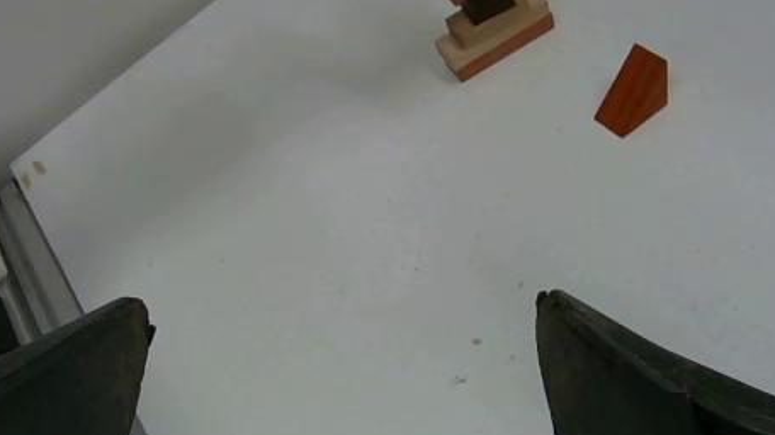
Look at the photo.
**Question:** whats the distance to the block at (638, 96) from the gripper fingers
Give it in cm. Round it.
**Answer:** ~37 centimetres

